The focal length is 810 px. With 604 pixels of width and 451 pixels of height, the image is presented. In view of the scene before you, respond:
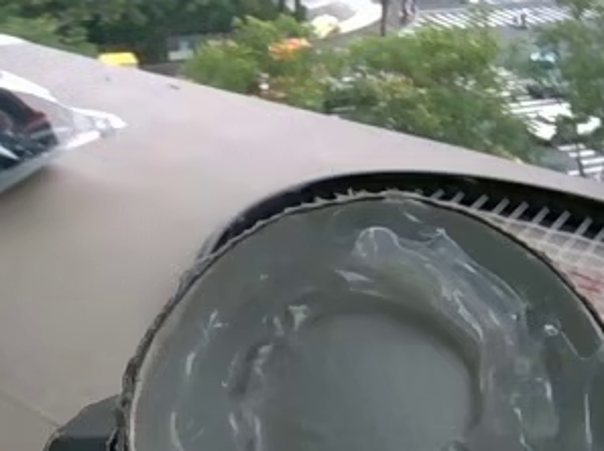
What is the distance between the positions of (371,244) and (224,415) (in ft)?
0.078

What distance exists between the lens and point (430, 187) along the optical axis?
1.521ft

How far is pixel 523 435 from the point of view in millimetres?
75

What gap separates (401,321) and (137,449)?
0.029 m

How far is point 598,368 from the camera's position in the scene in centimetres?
7.7

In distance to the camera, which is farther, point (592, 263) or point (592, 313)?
point (592, 263)

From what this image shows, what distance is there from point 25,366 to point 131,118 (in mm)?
289

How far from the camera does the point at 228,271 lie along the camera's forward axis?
0.083m

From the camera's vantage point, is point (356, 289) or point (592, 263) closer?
point (356, 289)

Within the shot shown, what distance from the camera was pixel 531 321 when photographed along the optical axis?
8.1cm

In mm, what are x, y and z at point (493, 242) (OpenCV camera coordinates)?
(20, 2, 86)

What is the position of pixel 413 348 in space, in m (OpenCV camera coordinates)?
(0.011, 0.013, 0.081)

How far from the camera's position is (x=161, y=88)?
26.47 inches

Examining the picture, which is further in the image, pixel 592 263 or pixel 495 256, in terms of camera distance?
pixel 592 263

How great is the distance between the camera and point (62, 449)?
0.073 m

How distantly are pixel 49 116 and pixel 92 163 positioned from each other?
0.151ft

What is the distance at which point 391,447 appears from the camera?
0.076 metres

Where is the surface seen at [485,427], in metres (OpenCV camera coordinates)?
(0.018, 0.019, 0.076)

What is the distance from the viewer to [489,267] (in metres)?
0.084

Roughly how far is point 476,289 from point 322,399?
0.77 inches
